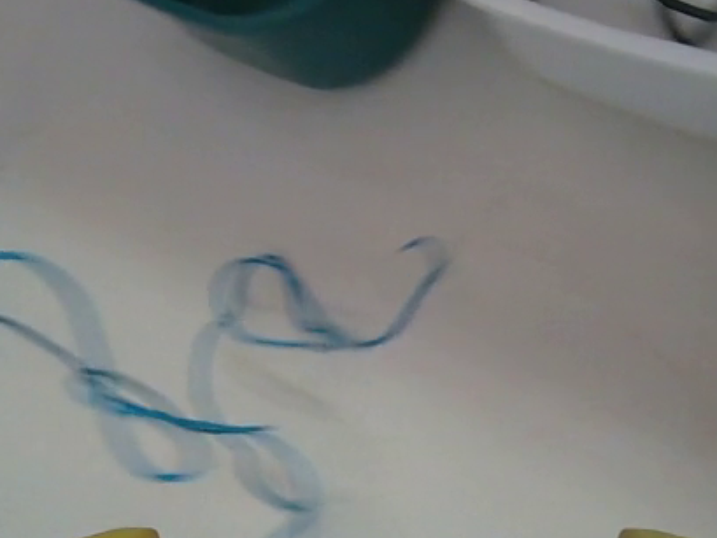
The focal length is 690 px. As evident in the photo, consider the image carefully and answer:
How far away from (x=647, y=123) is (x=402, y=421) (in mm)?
133

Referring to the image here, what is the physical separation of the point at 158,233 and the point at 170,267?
2.0 centimetres

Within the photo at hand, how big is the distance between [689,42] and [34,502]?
32.8 cm

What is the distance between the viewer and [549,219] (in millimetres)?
241

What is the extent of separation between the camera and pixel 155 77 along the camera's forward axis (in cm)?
36.5

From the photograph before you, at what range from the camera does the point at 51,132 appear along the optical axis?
1.287ft

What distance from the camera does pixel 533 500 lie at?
0.697ft

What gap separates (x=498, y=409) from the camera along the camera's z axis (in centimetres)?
22.7

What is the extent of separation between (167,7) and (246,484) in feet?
0.61

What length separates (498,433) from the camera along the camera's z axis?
0.23 metres

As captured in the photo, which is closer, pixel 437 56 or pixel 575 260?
pixel 575 260

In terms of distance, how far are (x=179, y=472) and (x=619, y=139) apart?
0.21m

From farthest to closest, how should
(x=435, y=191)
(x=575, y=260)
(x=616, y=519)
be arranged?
(x=435, y=191) > (x=575, y=260) > (x=616, y=519)

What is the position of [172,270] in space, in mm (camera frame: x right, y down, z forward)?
(-84, 1, 317)

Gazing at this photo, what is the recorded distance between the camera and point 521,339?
231mm

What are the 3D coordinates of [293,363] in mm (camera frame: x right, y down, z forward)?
(-25, 37, 271)

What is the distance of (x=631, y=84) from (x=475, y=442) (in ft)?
0.40

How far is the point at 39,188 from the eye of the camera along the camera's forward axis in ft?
1.25

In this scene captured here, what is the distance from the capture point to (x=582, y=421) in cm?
21.3

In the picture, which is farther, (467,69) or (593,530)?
(467,69)

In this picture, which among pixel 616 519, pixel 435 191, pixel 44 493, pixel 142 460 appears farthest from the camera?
pixel 44 493

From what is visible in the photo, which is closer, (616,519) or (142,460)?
(616,519)

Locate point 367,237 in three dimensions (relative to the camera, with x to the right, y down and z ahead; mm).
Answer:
(4, -12, 273)
